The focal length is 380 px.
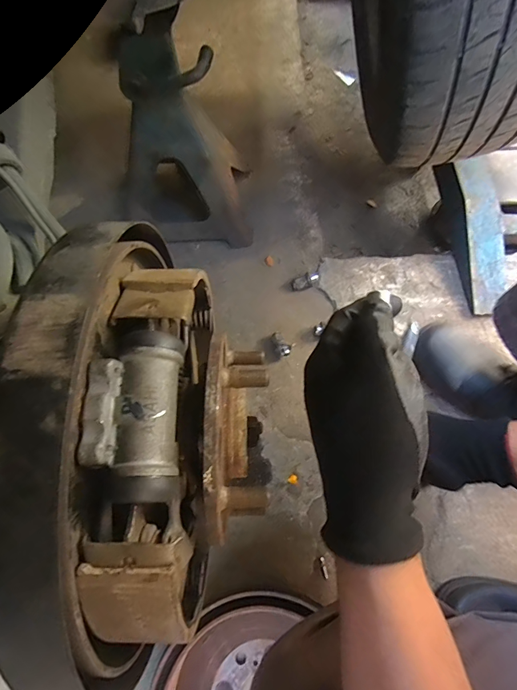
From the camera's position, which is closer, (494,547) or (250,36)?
(494,547)

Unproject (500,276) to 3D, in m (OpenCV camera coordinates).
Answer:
(0.433, -0.122, 0.675)

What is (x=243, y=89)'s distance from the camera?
3.100 ft

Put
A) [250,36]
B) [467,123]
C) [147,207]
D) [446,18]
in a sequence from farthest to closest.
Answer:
[250,36], [147,207], [467,123], [446,18]

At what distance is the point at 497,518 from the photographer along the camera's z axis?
55.5 cm

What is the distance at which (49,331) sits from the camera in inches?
5.46

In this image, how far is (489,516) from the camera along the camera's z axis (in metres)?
0.557

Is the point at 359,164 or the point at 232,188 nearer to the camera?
the point at 232,188

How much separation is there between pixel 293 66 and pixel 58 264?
111.5 centimetres

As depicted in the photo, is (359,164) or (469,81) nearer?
(469,81)

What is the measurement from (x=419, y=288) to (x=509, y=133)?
0.278 metres

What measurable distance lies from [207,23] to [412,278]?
0.941 m

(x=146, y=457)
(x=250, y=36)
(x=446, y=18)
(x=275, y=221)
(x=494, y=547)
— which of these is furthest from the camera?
(x=250, y=36)

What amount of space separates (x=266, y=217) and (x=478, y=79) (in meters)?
0.441

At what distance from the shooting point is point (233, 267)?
2.389ft

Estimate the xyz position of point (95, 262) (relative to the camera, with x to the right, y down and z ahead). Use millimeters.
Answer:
(-69, -35, 161)

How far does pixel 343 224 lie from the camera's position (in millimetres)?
850

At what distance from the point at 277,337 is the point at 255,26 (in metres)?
0.974

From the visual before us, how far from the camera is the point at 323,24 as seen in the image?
3.728 feet

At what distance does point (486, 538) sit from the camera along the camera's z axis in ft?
1.796

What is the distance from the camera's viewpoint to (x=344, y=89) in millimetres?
1052

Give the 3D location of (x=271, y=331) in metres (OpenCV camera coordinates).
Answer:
(0.024, -0.025, 0.683)

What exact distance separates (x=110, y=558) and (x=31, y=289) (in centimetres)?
11.3
